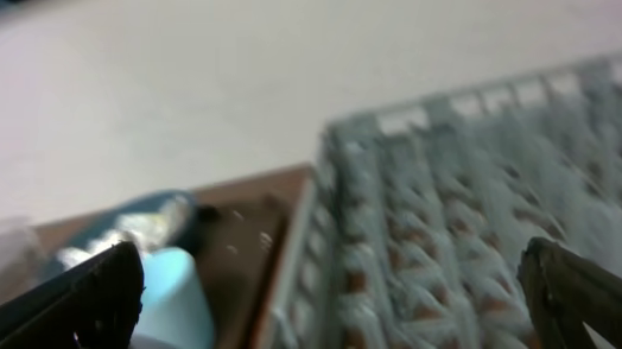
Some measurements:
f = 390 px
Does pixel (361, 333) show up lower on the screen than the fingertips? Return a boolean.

True

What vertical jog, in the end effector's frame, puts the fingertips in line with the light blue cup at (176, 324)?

Down 7.9 inches

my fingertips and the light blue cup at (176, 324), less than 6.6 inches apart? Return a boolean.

False

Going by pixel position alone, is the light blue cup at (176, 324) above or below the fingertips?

Below

